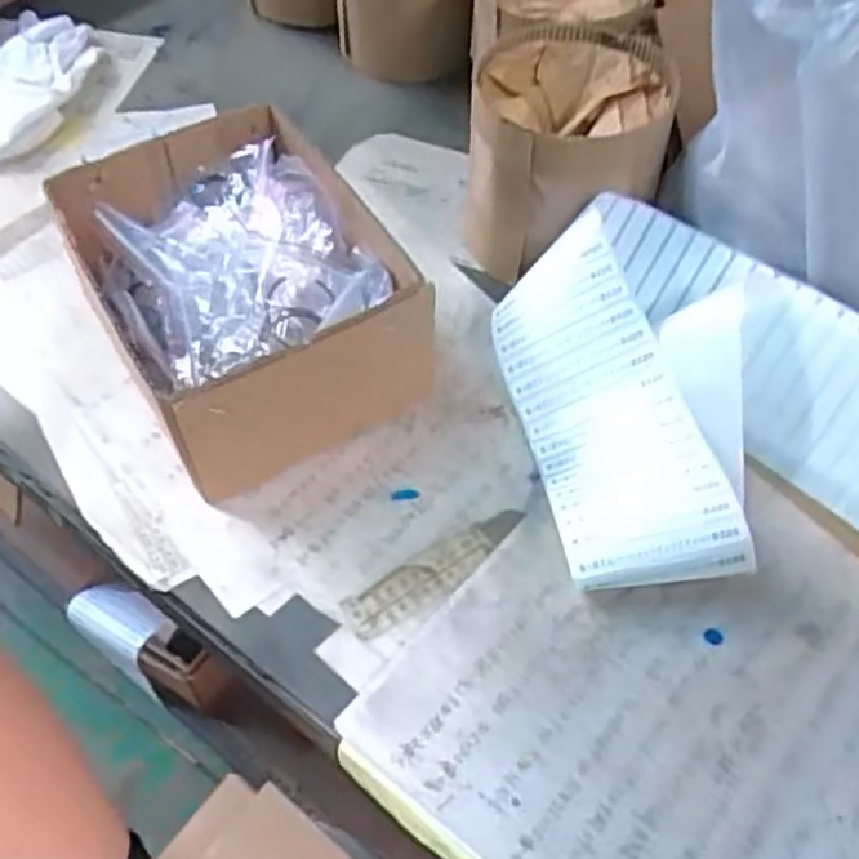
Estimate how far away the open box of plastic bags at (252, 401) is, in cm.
50.6
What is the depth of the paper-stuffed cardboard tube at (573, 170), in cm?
56.0
